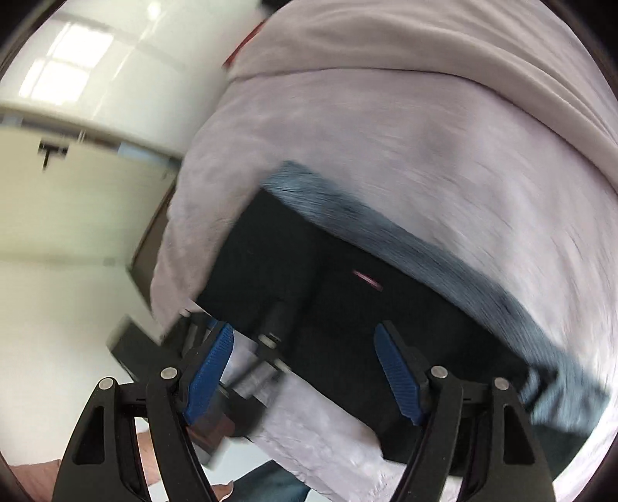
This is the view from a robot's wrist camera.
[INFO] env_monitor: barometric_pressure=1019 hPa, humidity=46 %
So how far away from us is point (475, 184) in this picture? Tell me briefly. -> About 18.4 cm from the camera.
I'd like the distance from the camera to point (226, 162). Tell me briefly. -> That's 32.7 cm.
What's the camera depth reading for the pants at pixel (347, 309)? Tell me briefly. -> About 23.2 cm.
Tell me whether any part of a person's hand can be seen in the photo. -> Yes, part of a person's hand is visible.
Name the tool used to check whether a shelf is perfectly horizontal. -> A spirit level
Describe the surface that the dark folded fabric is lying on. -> It is lying on a surface covered with a pale, pinkish-grey cloth, like a bedsheet.
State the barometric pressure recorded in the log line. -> The barometric pressure recorded is 1019 hPa.
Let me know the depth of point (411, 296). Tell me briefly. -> 21.6 cm or so.
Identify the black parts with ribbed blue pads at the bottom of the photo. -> They are the fingers of a gripper.
